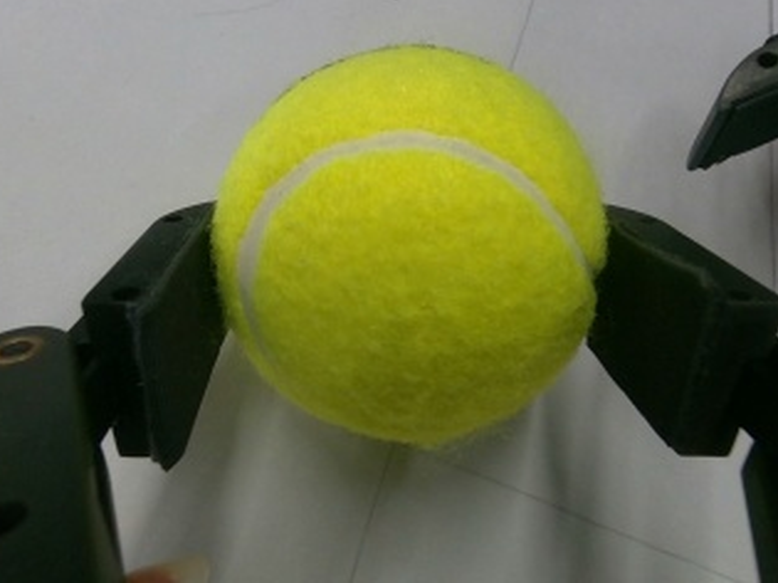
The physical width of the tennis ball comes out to 5.4 cm.
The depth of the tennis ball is 6.4 cm.
